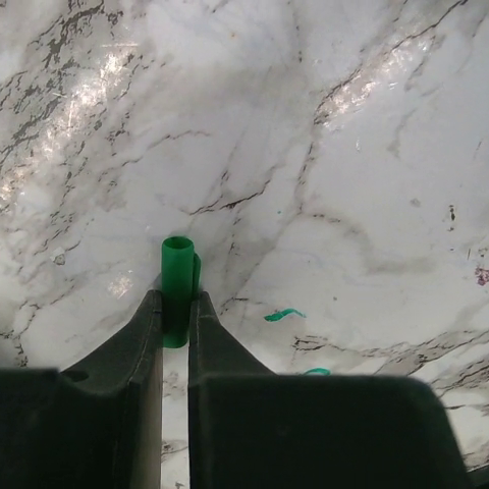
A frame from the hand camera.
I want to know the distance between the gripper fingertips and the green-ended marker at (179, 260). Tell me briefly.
The green-ended marker at (179, 260) is 1.9 centimeters away.
